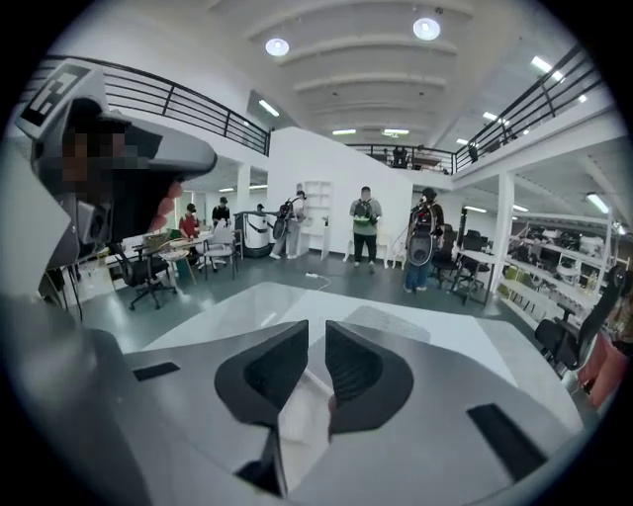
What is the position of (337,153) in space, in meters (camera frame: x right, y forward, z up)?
(0.509, 3.302, 2.369)

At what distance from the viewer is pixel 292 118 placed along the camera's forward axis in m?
4.71

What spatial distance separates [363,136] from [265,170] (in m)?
6.19

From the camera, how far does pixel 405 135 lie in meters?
5.95

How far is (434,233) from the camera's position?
5.911 feet

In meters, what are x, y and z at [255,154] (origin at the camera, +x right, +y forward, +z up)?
(-1.692, 3.560, 2.628)

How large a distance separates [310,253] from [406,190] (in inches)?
111.35

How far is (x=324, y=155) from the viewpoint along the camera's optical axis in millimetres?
3410

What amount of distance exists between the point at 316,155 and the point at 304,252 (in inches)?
99.74

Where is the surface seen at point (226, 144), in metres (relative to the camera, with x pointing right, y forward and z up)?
(-2.098, 2.720, 2.425)

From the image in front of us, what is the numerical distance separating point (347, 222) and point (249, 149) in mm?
3224

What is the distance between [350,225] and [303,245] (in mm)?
1276

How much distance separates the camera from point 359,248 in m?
3.06

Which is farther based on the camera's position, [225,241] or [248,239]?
[248,239]

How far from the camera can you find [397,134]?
5.95m

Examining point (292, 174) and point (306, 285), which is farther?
point (292, 174)

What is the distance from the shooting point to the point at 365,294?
2.04m

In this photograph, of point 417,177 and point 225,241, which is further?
point 417,177

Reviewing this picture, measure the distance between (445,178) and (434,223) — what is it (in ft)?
11.83

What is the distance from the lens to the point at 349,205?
11.440ft

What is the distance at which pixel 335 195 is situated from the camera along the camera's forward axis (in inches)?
139.07
